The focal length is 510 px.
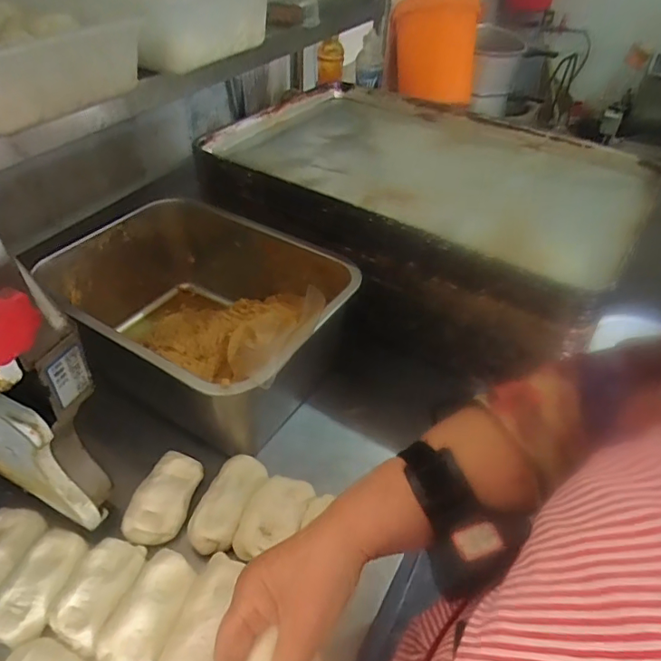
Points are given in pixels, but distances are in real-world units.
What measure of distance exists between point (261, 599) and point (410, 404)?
0.466 m

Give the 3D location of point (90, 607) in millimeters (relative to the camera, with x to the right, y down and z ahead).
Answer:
(-210, 242, 443)

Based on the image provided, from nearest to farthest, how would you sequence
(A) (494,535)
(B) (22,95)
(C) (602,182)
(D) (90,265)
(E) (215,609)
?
(A) (494,535)
(E) (215,609)
(B) (22,95)
(D) (90,265)
(C) (602,182)

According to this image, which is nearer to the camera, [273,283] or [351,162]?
[273,283]

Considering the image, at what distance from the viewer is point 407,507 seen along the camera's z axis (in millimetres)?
345

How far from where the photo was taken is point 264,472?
552 mm

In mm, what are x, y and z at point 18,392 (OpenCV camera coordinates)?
(-250, 50, 406)

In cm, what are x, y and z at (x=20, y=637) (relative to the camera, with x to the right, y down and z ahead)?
(-26.2, 25.9, 42.7)

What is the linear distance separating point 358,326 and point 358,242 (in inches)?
4.94

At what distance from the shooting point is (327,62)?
1249mm

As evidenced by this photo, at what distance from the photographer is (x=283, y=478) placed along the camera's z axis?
537 mm

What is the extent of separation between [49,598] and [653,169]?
93.2cm

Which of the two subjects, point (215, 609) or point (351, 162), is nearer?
point (215, 609)

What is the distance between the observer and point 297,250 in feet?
2.144

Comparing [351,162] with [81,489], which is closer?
[81,489]

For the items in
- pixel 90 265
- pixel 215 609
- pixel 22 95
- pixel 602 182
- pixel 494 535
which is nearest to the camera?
pixel 494 535

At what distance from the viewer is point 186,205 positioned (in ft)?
2.303

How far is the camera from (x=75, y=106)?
1.830 ft

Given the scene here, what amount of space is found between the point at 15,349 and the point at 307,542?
21.9 centimetres

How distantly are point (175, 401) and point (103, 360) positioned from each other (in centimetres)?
10.6

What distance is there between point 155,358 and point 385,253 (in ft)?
0.984

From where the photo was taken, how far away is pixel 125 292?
0.737 metres

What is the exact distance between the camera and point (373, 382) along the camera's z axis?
74.4cm
